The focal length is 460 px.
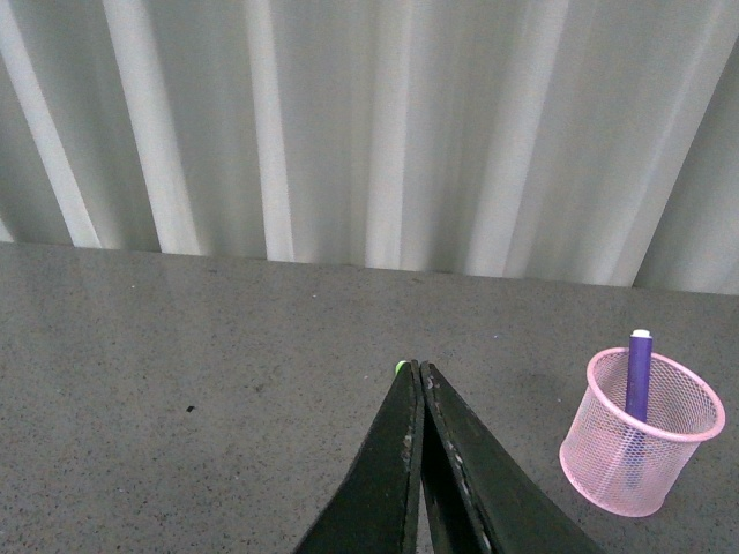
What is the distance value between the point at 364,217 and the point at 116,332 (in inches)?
13.48

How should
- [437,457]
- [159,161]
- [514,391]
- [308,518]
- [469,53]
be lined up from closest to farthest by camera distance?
[437,457] → [308,518] → [514,391] → [469,53] → [159,161]

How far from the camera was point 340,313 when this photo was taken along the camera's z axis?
56.1 centimetres

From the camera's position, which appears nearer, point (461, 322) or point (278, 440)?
point (278, 440)

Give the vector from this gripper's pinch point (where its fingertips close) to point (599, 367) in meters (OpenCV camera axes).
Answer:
(0.170, 0.044, 0.254)

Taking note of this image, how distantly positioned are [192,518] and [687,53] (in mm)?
647

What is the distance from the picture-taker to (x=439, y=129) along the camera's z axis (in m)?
0.56

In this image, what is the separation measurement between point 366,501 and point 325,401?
0.39m

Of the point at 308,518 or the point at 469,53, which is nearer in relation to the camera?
the point at 308,518

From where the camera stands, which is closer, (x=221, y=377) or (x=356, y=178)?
(x=221, y=377)

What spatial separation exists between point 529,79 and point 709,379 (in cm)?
38.1

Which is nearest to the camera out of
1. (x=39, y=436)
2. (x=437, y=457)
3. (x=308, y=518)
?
(x=437, y=457)

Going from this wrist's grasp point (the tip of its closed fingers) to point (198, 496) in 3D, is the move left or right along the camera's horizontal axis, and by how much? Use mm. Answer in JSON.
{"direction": "left", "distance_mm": 138}

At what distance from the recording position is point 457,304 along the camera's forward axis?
0.59m

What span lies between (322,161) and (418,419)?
0.56 m

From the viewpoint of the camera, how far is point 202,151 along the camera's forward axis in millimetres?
604

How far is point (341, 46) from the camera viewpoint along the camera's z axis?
0.54 meters

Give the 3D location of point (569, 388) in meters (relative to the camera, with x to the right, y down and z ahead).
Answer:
(0.205, 0.107, 0.468)

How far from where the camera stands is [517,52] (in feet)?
1.65

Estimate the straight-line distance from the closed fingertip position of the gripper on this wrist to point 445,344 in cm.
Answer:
42.7

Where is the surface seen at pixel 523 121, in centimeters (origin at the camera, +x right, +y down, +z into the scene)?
(17.9, -18.8, 53.2)

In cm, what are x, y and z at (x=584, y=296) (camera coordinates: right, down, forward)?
(29.4, 1.7, 62.6)

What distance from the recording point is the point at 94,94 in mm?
581

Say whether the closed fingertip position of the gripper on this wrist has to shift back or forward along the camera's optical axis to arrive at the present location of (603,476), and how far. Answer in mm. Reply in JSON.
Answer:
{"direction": "forward", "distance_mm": 237}

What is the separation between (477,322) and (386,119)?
0.876 feet

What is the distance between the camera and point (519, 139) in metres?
0.54

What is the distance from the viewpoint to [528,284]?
0.65 metres
